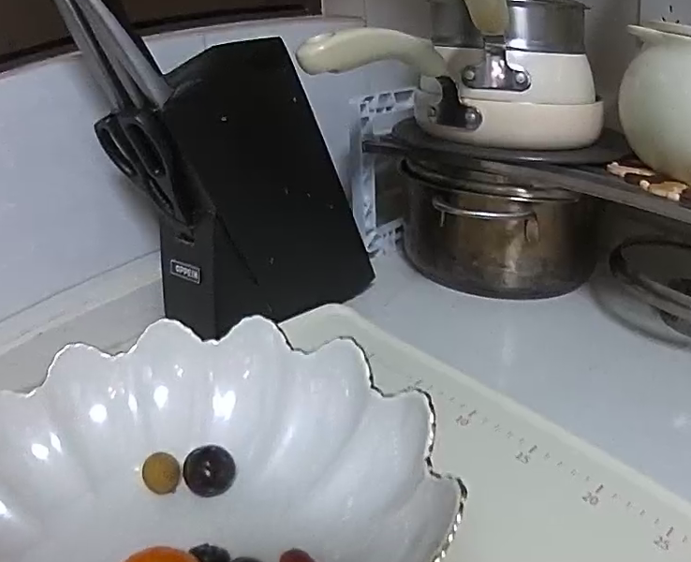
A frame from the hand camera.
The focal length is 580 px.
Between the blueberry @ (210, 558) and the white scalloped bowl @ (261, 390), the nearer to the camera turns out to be the blueberry.
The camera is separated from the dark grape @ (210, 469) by 289 mm.
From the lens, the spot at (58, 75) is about 392 mm away.
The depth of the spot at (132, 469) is 310 mm.
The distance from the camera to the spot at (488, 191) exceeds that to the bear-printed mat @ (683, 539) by 220 mm.
